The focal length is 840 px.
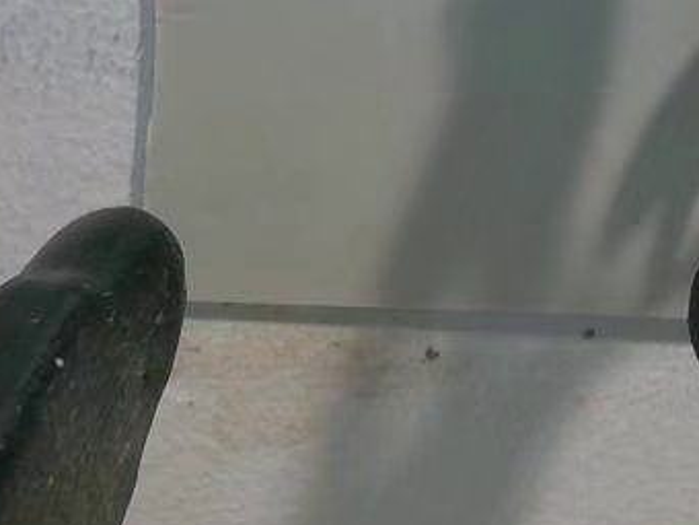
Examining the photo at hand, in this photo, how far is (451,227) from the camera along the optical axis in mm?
252

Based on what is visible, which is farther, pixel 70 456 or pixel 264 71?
pixel 264 71

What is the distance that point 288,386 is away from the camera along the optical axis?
0.279 meters

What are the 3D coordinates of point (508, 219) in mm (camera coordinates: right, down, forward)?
(48, -13, 253)

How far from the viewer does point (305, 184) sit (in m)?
0.239

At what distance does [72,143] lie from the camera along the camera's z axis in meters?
0.227

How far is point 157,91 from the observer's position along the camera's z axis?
0.222 metres

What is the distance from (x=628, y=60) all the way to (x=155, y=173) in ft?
0.447

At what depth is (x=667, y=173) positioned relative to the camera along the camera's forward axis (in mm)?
251

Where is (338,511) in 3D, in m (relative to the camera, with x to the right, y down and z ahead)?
(-0.004, 0.089, 0.311)

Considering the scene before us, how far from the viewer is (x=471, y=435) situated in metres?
0.300

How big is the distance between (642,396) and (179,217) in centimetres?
17.5

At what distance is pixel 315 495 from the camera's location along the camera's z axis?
30.5 cm

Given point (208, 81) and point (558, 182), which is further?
point (558, 182)

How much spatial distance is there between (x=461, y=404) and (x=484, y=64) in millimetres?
122

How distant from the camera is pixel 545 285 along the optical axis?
0.268 metres

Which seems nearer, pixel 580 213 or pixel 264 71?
pixel 264 71

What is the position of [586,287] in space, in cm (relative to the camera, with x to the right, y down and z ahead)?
(7.7, 0.8, 27.0)

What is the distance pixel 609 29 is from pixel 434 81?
0.051 meters

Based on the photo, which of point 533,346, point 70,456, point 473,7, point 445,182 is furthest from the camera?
point 533,346

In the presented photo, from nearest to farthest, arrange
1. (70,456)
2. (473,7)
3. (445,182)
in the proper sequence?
(70,456), (473,7), (445,182)

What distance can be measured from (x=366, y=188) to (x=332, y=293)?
37 mm
